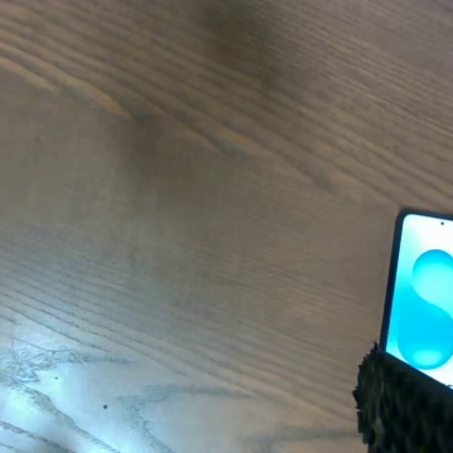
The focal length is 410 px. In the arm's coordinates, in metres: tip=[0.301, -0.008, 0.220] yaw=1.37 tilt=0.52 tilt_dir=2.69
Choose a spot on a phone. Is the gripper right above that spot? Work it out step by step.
Phone: pixel (437, 238)
Going straight down, the gripper lands at: (127, 282)
Gap right in the picture ≈ 0.261 m
Gap up in the picture ≈ 0.039 m
Picture right, in the arm's axes = (cos(yaw), sin(yaw)) = (cos(1.37), sin(1.37)) = (0.199, 0.980)
Picture up, in the arm's axes = (-sin(yaw), cos(yaw)) = (-0.980, 0.199)
Move = gap right × picture right + gap up × picture up = 0.261 × (0.199, 0.980) + 0.039 × (-0.980, 0.199) = (0.014, 0.264) m
New position = tip + move = (0.301, -0.008) + (0.014, 0.264) = (0.315, 0.256) m
Distance to move = √(0.014² + 0.264²) = 0.264 m
Lined up (within 0.02 m)? 0.264 ≥ 0.02, so no
